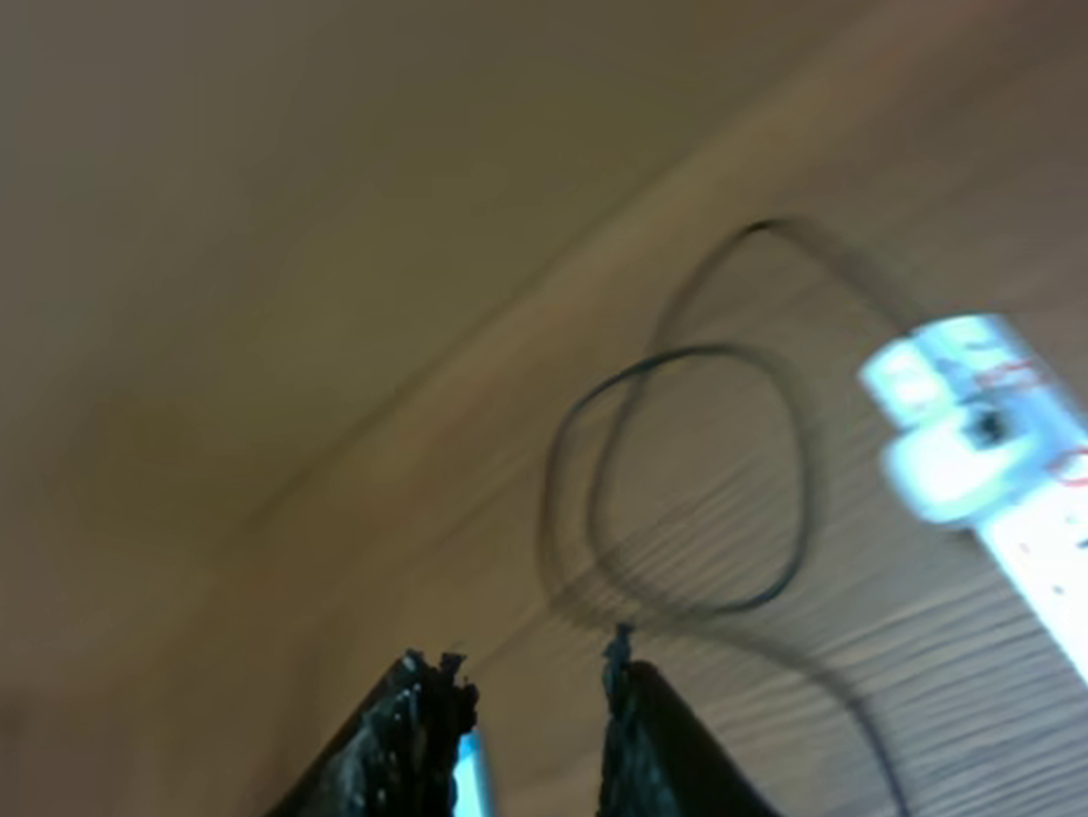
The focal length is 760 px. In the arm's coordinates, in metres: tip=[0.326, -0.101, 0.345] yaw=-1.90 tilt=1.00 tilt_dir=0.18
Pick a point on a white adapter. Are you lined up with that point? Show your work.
White adapter: pixel (1004, 467)
Spot straight below the gripper: (1000, 723)
Gap right in the image ~ 0.031 m
Gap up in the image ~ 0.106 m
Image right, in the arm's axes = (cos(yaw), sin(yaw)) = (cos(-1.90), sin(-1.90)) = (-0.323, -0.946)
Image up, in the arm's axes = (-sin(yaw), cos(yaw)) = (0.946, -0.323)
Move = gap right * image right + gap up * image up = 0.031 * (-0.323, -0.946) + 0.106 * (0.946, -0.323) = (0.090, -0.064) m
Goal = tip + move = (0.326, -0.101) + (0.090, -0.064) = (0.416, -0.165) m
Length of the move = sqrt(0.090**2 + (-0.064)**2) = 0.110 m
Lined up (within 0.02 m)? 0.110 >= 0.02, so no
